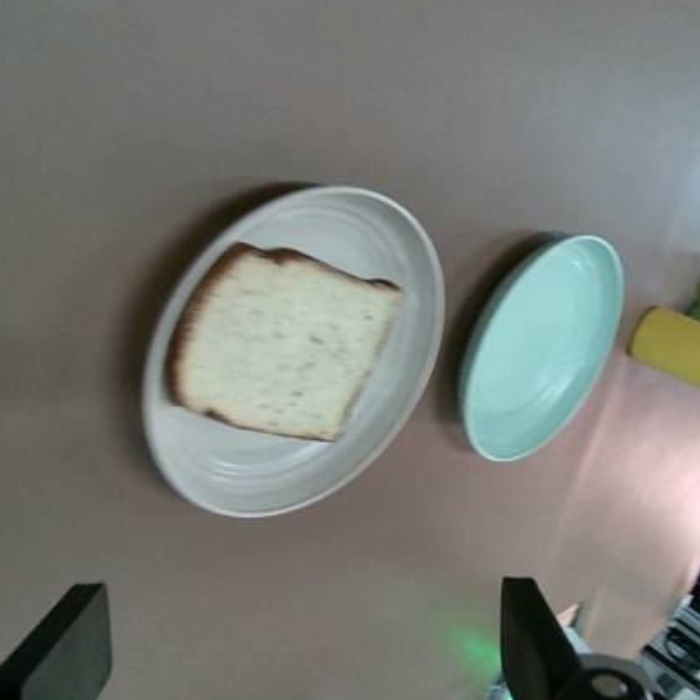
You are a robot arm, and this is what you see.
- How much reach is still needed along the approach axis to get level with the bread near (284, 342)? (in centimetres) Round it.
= 21
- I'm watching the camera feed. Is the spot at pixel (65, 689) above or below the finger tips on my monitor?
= below
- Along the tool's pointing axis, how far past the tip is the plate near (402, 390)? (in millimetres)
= 281
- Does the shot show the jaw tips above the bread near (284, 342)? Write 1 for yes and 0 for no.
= 0
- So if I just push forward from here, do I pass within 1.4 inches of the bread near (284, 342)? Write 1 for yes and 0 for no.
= 0
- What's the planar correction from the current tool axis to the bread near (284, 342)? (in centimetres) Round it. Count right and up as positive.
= -3, 5
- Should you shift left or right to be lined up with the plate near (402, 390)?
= right
